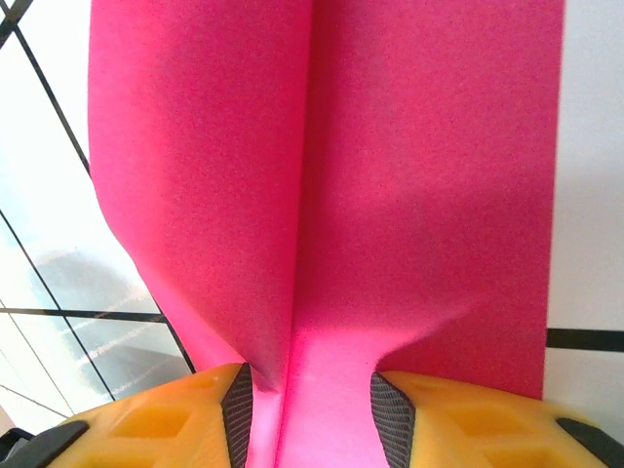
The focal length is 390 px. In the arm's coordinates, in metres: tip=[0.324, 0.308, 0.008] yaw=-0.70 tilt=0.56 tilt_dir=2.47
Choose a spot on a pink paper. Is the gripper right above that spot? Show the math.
Pink paper: at (406, 262)
Going straight down, the gripper lands at: (324, 374)
Gap right in the image ≈ 0.018 m
Gap up in the image ≈ 0.037 m
Image right, in the arm's axes = (cos(yaw), sin(yaw)) = (cos(-0.70), sin(-0.70)) = (0.765, -0.644)
Image up, in the arm's axes = (-sin(yaw), cos(yaw)) = (0.644, 0.765)
Move = gap right × image right + gap up × image up = 0.018 × (0.765, -0.644) + 0.037 × (0.644, 0.765) = (0.038, 0.017) m
Target = tip + move = (0.324, 0.308) + (0.038, 0.017) = (0.362, 0.325) m
Distance to move = √(0.038² + 0.017²) = 0.042 m
Lined up (within 0.02 m)? 0.042 ≥ 0.02, so no
